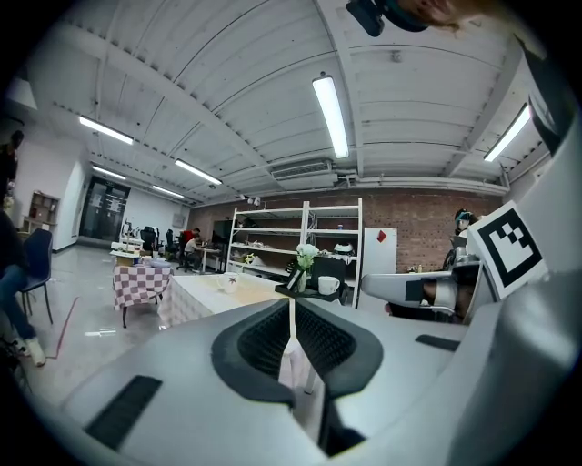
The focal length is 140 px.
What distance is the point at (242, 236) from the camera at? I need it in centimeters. Maybe 381.7 centimeters.
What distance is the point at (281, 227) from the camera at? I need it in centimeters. Maybe 344.7 centimeters.
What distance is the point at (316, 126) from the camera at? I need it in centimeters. Maybe 175.5 centimeters.
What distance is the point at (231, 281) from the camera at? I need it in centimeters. Maybe 59.5 centimeters.
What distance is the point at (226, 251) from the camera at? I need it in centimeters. Maybe 376.2 centimeters.
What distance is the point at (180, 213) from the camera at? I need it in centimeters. Maybe 518.3 centimeters.
